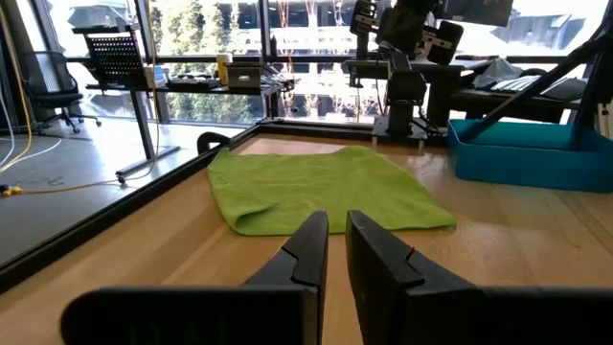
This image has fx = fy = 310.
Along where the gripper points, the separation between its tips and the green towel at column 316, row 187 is 0.387 meters.
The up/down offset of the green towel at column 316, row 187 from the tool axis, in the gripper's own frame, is 0.141 meters down.
